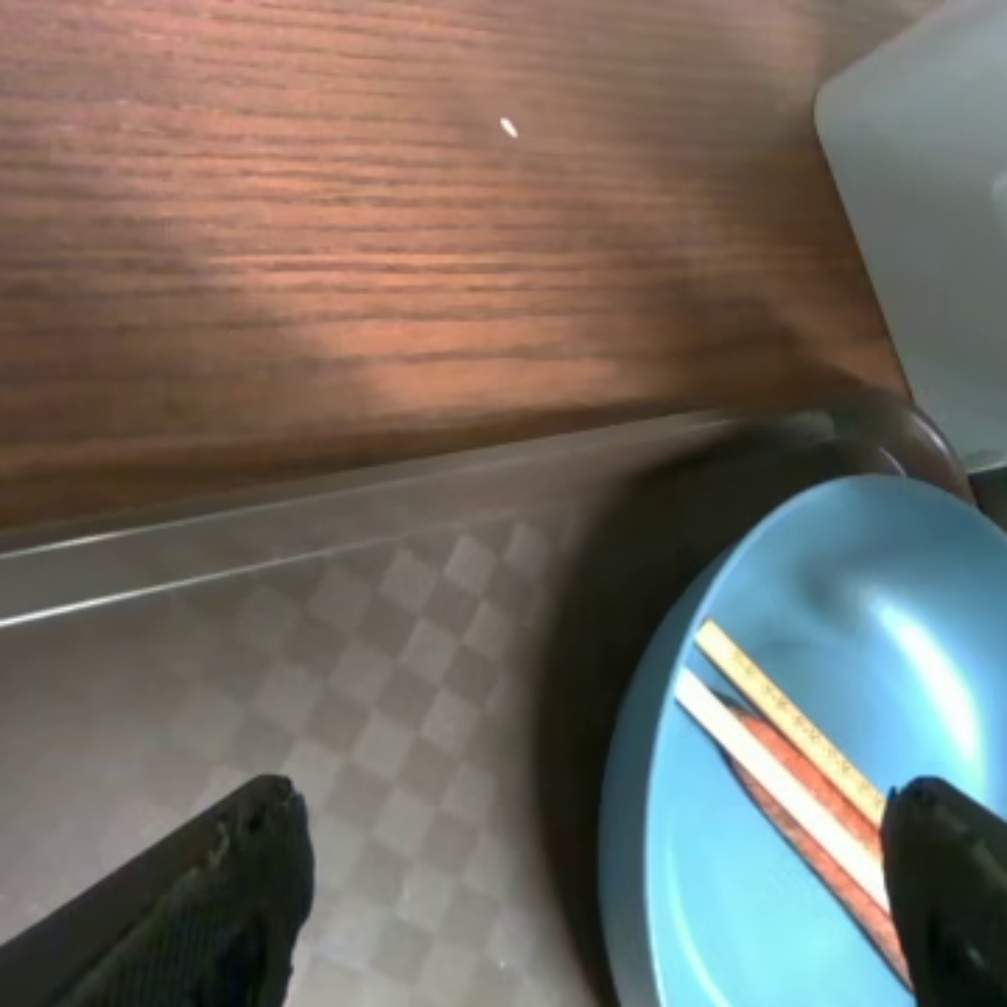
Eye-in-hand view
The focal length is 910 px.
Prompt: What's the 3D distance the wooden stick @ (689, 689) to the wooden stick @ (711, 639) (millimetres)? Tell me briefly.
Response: 18 millimetres or so.

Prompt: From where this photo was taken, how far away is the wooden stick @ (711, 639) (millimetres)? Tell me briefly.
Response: Roughly 255 millimetres.

